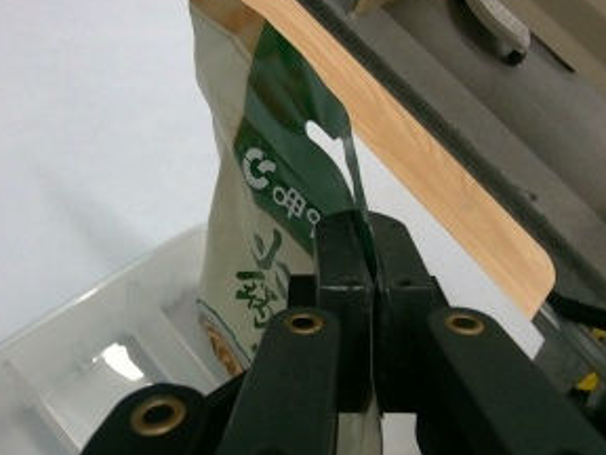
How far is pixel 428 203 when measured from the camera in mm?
367

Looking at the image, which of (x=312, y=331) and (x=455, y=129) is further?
(x=455, y=129)

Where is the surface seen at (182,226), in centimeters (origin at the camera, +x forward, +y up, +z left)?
(26.8, 0.1, 7.0)

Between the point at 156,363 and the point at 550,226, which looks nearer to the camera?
the point at 156,363

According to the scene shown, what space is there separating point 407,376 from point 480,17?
1819 millimetres

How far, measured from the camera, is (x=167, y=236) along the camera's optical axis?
0.262 m

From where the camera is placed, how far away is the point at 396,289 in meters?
0.077

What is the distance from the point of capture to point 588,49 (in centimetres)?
109.5

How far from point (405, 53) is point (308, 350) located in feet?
5.117

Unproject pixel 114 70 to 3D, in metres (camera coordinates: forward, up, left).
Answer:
(0.306, 0.105, 0.125)

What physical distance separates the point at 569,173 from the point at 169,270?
5.102 feet

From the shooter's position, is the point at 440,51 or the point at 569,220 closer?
the point at 569,220

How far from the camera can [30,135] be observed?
0.265 metres

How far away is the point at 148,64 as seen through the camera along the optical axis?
31.7 centimetres

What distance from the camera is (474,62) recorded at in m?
1.576

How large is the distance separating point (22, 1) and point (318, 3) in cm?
130.6

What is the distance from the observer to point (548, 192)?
4.500 ft

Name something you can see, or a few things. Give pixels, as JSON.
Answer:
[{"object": "bag", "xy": [261, 211]}, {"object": "bin", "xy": [30, 369]}]
